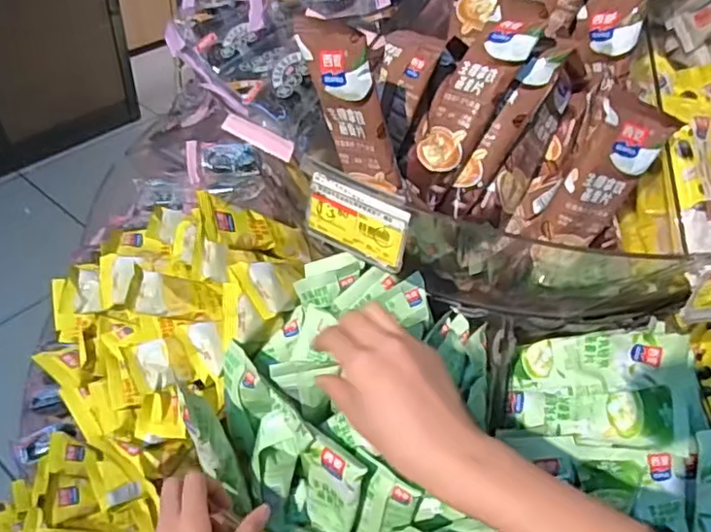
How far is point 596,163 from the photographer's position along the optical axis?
0.410 m

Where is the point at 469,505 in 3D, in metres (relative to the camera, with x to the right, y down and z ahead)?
(0.061, 0.129, 0.330)

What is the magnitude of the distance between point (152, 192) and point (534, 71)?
0.592 metres

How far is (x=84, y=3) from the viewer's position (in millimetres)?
2330

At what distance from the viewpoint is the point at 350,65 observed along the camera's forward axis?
14.65 inches

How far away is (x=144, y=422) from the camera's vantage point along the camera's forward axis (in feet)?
1.799

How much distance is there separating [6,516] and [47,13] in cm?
207.5

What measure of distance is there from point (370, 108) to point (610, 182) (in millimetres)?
175

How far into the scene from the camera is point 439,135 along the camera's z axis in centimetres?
41.9

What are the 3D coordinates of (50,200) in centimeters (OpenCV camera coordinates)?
(-122.1, -26.2, 245.1)

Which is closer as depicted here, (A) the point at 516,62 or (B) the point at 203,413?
(A) the point at 516,62

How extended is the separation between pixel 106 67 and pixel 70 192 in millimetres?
532

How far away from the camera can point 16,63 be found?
87.41 inches

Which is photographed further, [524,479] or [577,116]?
[577,116]

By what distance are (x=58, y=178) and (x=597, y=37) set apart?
2.454 metres

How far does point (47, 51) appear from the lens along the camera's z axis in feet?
7.506

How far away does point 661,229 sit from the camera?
44.9 centimetres

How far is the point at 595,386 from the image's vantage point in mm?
517

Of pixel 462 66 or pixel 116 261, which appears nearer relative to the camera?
pixel 462 66

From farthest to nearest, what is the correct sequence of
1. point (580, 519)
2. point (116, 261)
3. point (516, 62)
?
point (116, 261) > point (516, 62) > point (580, 519)

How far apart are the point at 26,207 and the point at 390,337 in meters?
2.427

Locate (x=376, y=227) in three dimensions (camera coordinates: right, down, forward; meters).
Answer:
(0.014, -0.026, 0.422)

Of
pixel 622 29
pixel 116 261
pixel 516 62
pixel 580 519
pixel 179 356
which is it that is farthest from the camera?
pixel 116 261
